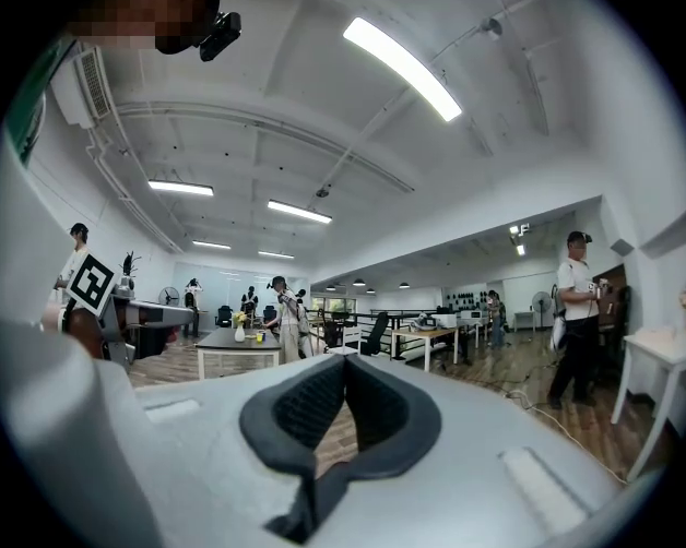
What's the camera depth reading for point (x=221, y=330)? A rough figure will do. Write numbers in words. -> Two hundred seven centimetres
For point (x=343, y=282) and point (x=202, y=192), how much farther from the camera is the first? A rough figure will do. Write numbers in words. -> Four hundred thirty-two centimetres
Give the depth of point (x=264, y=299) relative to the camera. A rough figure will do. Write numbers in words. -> Six hundred centimetres
